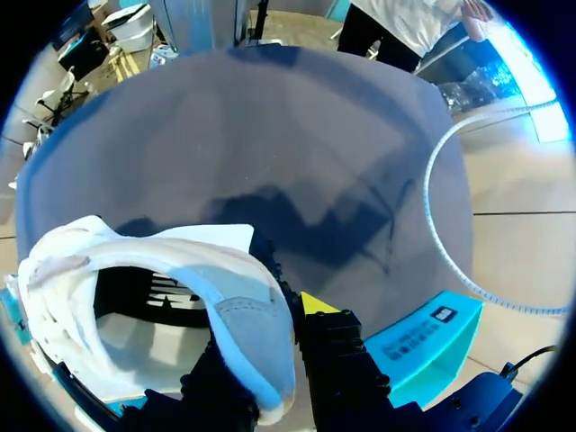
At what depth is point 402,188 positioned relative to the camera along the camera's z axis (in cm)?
32.8

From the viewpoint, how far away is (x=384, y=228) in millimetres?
316

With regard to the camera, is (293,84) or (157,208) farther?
(293,84)

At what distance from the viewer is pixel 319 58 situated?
0.298 meters

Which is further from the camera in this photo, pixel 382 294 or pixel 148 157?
pixel 382 294

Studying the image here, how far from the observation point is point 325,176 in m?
0.293

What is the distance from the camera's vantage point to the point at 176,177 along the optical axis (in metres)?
0.248

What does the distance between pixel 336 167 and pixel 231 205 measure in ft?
0.577

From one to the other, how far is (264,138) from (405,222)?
307 mm

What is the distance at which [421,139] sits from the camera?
13.75 inches

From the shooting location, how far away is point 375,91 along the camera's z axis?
1.064ft

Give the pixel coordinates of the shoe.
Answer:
[244, 315]

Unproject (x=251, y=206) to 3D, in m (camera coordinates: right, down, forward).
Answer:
(-0.050, -0.020, 0.270)

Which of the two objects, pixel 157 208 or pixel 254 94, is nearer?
pixel 157 208

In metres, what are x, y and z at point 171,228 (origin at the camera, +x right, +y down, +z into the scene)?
(-0.170, 0.011, 0.245)

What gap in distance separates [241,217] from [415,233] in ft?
1.126

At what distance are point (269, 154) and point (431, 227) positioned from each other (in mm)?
386

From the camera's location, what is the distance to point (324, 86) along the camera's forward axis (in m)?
0.298
